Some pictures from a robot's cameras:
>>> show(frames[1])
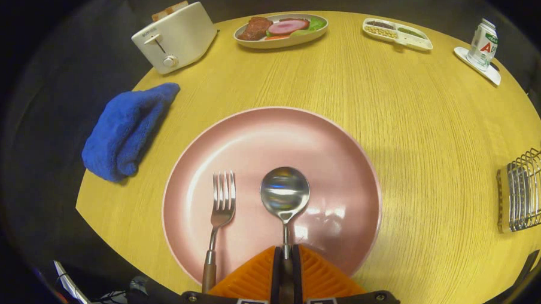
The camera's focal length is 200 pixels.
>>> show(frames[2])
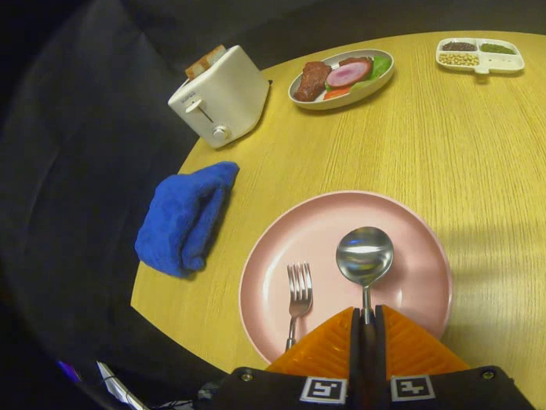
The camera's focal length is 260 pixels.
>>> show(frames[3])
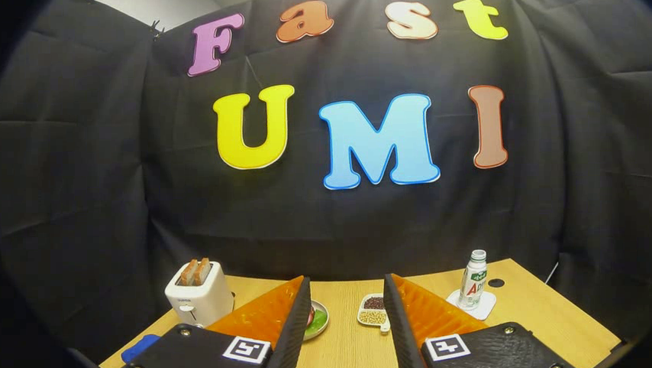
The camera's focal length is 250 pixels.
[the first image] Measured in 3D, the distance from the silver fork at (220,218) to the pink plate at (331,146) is 120mm.
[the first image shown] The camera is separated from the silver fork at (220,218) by 157mm.
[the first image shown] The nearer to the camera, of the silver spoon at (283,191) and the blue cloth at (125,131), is the silver spoon.
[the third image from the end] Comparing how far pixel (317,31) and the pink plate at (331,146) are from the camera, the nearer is the pink plate at (331,146).
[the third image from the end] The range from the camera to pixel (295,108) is 170mm.
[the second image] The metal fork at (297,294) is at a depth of 217mm.
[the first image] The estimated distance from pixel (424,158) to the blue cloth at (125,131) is 346mm.
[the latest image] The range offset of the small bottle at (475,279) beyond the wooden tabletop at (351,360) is 89mm.
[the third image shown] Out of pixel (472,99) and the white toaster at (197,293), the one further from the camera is pixel (472,99).
